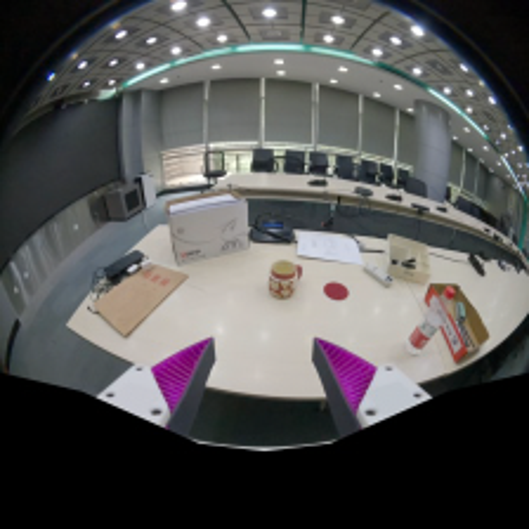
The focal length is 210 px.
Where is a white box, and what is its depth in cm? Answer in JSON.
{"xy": [209, 227], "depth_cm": 75.9}
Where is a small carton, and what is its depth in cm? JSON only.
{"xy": [407, 256], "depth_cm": 75.1}
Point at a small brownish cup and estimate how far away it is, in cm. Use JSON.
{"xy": [284, 277], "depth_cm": 60.7}
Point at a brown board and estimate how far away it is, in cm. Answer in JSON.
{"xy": [138, 298], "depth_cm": 60.7}
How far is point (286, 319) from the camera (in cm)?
57.5
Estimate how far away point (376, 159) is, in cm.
471.9
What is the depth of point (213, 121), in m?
4.046
